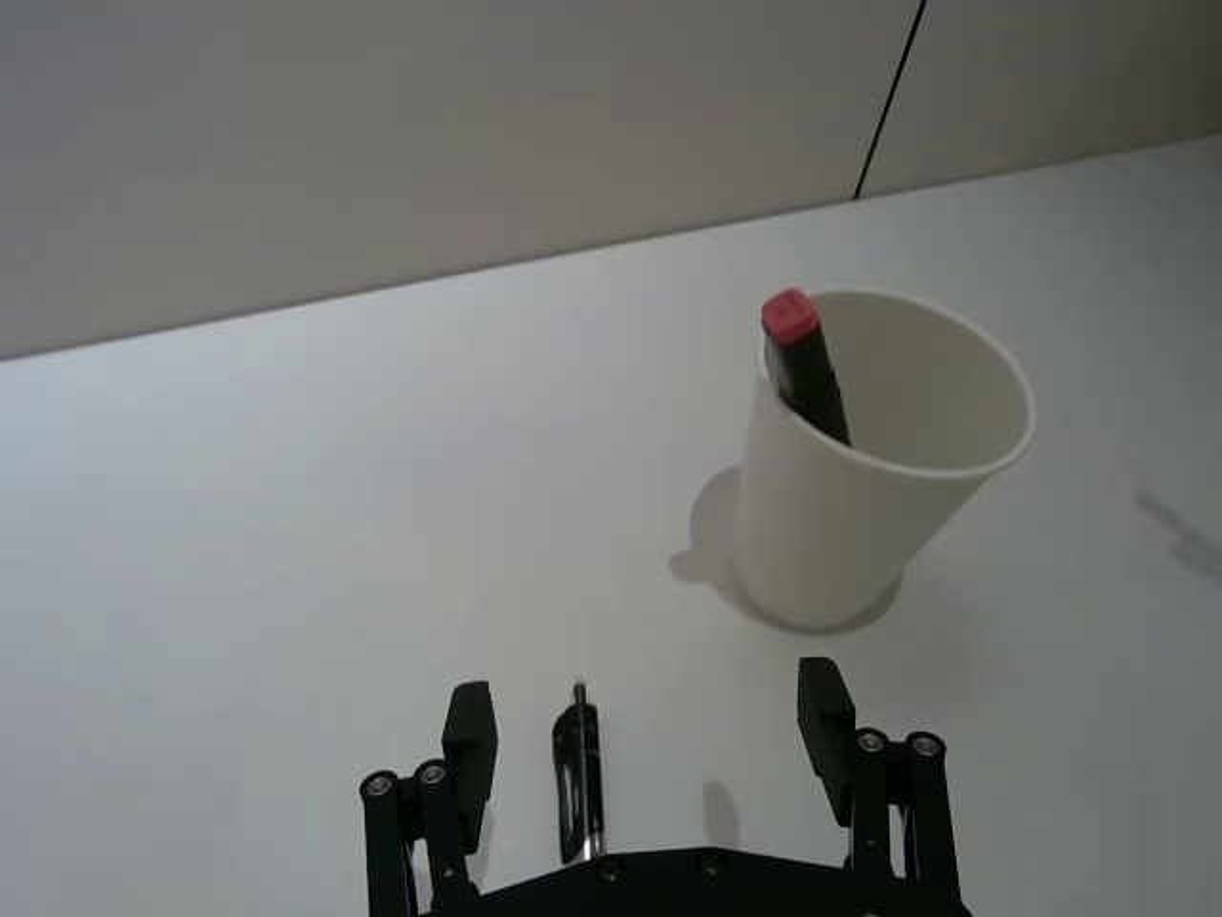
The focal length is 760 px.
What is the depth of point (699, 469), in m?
0.349
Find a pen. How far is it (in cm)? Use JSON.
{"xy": [795, 352], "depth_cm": 19.6}
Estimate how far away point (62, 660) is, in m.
0.261
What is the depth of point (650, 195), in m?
0.445
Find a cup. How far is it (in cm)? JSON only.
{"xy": [833, 516], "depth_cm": 23.1}
